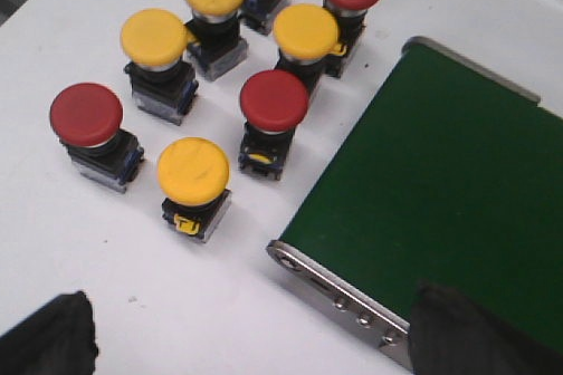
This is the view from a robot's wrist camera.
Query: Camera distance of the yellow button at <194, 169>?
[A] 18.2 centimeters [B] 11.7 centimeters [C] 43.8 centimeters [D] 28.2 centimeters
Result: D
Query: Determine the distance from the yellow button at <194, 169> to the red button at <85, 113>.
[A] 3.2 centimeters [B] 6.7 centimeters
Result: B
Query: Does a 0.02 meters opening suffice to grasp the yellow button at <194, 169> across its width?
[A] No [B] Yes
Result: A
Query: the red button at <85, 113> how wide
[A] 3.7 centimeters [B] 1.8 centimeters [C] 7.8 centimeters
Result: A
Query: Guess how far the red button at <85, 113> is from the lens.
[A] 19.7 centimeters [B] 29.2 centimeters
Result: B
